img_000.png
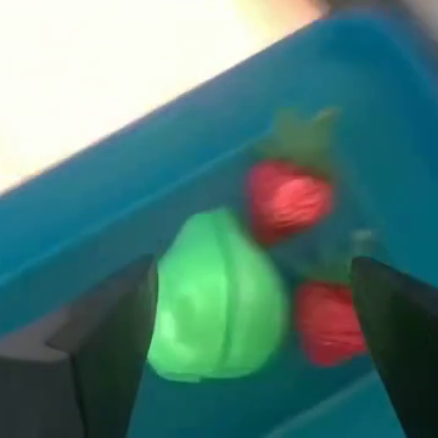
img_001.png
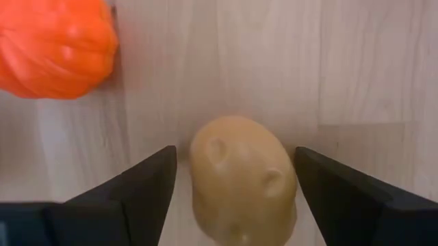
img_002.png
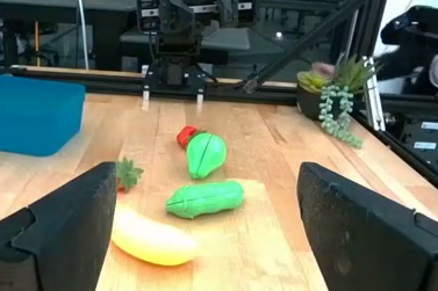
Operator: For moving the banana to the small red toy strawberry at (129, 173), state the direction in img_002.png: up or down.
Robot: Up.
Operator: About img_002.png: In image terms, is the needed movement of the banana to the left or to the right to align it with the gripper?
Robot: Right.
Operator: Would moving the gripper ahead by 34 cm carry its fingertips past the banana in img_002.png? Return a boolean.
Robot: True
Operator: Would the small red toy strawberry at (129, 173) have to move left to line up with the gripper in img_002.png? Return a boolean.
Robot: False
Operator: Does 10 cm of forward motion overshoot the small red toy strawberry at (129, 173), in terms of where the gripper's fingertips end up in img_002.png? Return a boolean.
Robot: False
